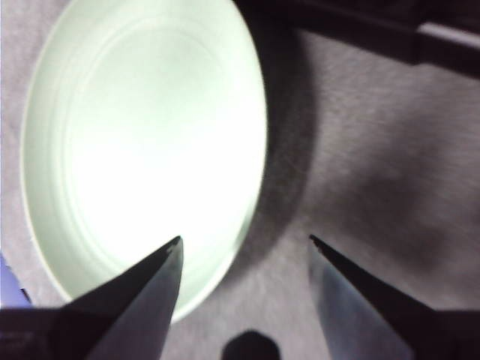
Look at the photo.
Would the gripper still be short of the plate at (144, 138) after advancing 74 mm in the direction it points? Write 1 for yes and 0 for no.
1
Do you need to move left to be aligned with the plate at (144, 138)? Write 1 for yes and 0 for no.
1
